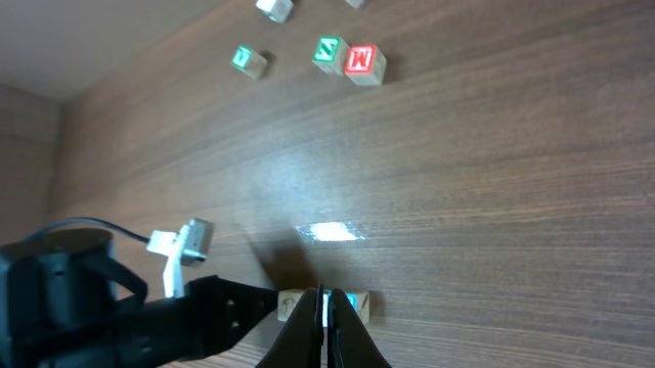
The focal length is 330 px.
What is the two-direction offset between the gripper axis and the pale wooden cube at pixel (x=366, y=60)? (in centimetres) right: 4.1, up: 4.5
Relative to my fingertips, how far to the side is the small wooden cube at pixel (x=249, y=61)? (in centimetres) left: 10.2
Depth to the pale wooden cube at pixel (x=366, y=60), please. (in centimetres) Just the number. 33.4
